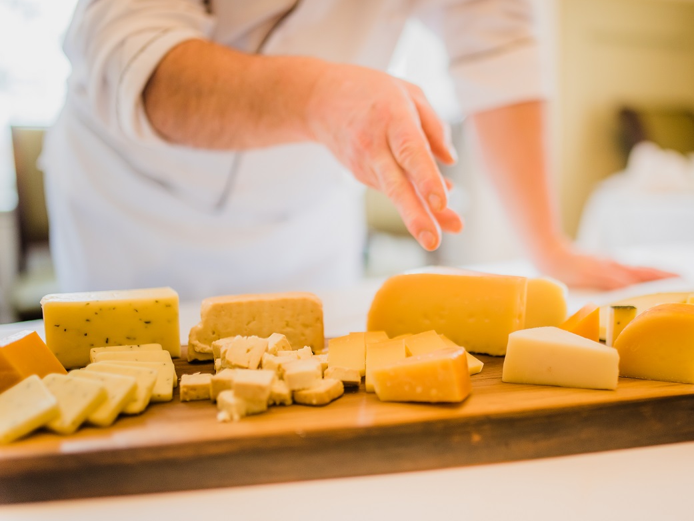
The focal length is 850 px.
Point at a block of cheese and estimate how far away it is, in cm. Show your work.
Pixel: (451, 307)
Endpoints: (371, 306), (525, 311)
Span in the image = sqrt((525 - 371)^2 + (311 - 306)^2) = 154 px
Real span ≈ 13.5 cm
Depth = focal length * real span / span in the image = 850 * 13.5 / 154 = 74.5 cm
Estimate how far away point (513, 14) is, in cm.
111.8
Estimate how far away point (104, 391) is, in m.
0.60
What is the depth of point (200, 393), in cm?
63.7
